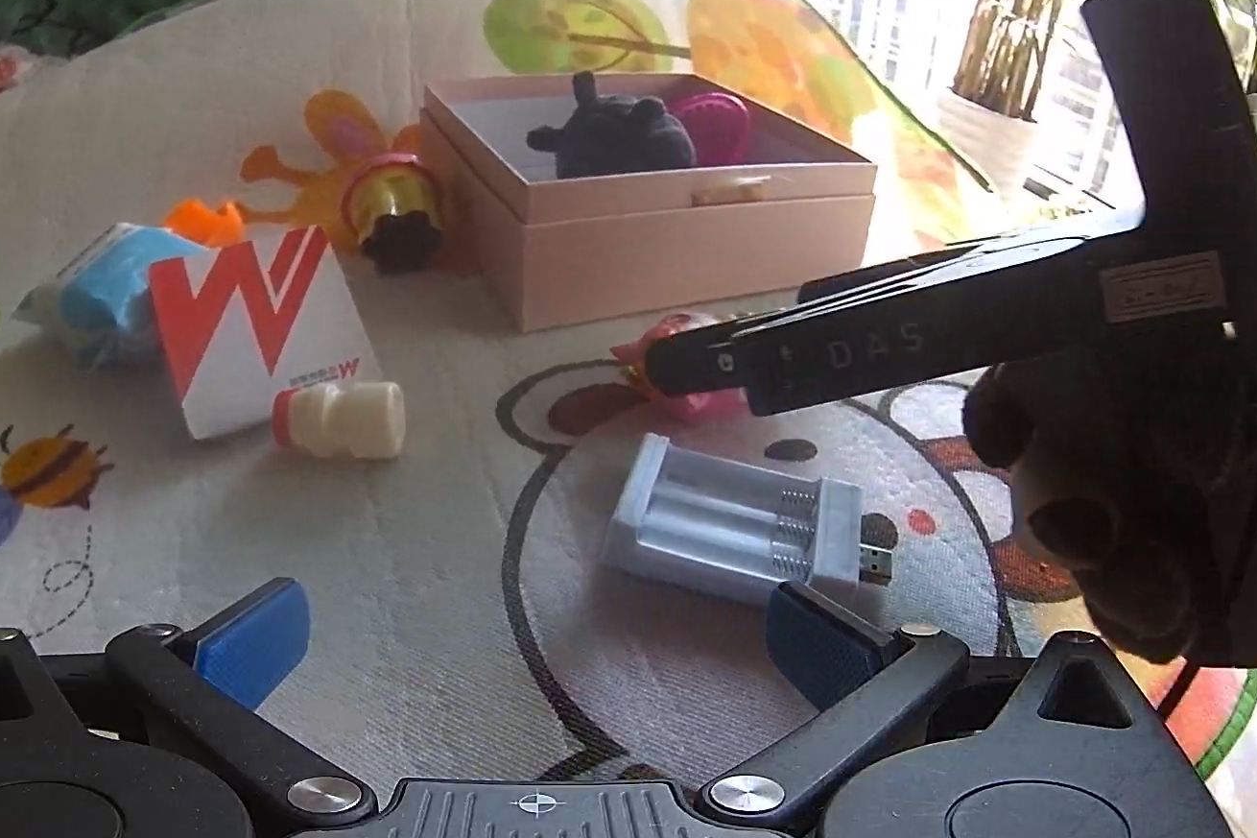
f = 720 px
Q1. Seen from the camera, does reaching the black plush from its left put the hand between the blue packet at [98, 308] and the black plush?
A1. yes

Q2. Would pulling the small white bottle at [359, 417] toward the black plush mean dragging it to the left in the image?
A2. no

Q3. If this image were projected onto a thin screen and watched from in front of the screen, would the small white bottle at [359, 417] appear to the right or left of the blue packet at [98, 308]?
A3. right

